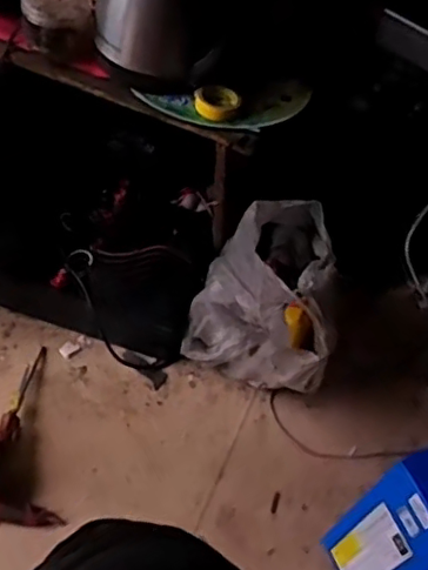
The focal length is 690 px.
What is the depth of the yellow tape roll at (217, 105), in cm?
85.5
